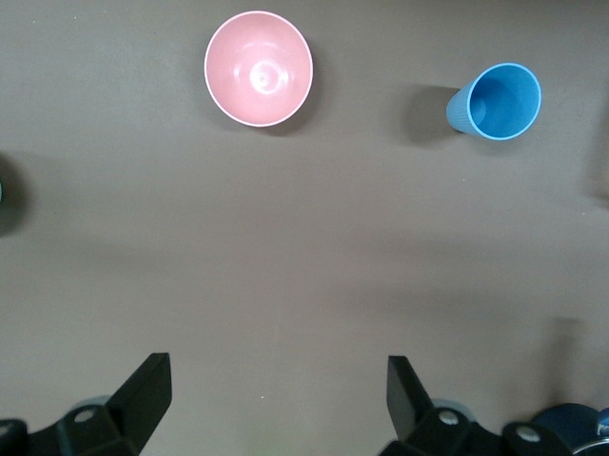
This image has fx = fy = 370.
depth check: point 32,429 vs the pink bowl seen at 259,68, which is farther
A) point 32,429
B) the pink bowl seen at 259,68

A

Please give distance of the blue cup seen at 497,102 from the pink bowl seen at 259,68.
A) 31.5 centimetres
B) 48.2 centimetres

A

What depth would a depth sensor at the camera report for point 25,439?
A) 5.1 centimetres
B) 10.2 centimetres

B

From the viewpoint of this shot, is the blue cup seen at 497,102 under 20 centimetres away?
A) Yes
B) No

B

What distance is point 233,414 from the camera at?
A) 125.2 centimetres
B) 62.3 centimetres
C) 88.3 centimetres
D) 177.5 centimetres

B

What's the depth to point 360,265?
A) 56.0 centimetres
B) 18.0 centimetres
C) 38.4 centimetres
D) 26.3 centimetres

A

